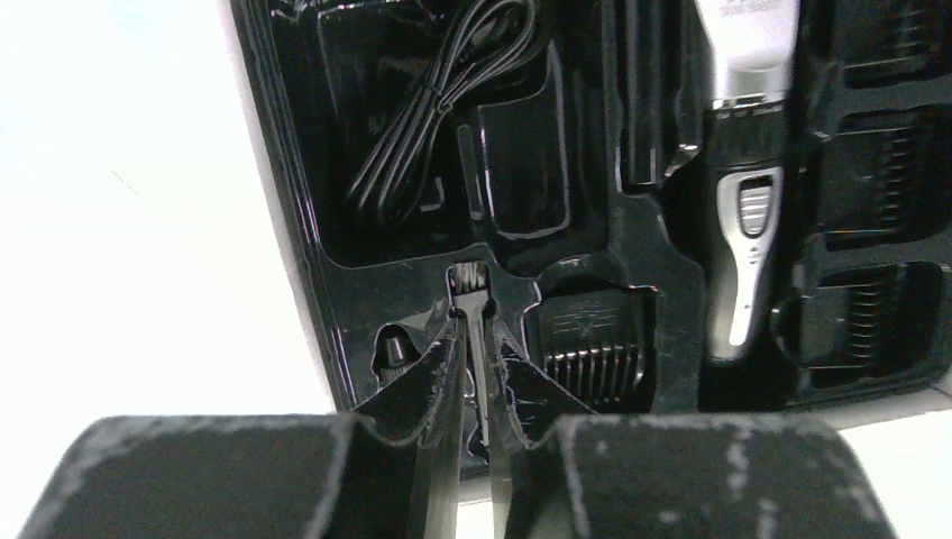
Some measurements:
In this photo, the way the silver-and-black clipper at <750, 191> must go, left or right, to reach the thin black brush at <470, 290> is left.
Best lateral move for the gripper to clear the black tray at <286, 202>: right.
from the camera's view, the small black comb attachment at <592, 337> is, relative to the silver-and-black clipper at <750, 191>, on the left.
